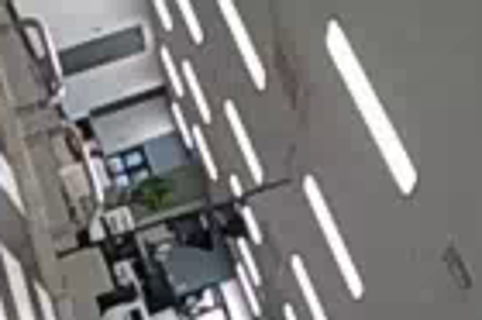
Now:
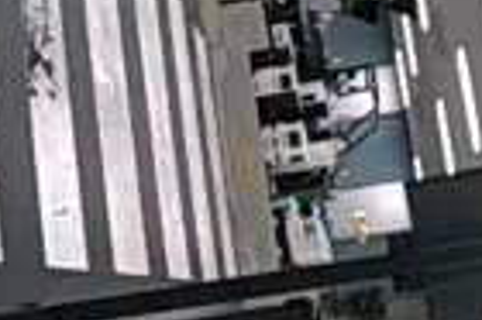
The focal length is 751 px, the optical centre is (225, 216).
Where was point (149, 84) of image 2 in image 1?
out of view
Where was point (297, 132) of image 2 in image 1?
out of view
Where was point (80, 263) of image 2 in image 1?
out of view
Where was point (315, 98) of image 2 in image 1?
out of view
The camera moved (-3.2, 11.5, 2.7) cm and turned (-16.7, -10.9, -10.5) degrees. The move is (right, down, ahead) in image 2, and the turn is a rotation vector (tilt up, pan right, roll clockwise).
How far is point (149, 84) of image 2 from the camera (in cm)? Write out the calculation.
In image 1: out of view, so can't triangulate
Depth by eye ≈ 442.4 cm
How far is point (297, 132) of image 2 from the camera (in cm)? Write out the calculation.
In image 1: out of view, so can't triangulate
Depth by eye ≈ 894.7 cm
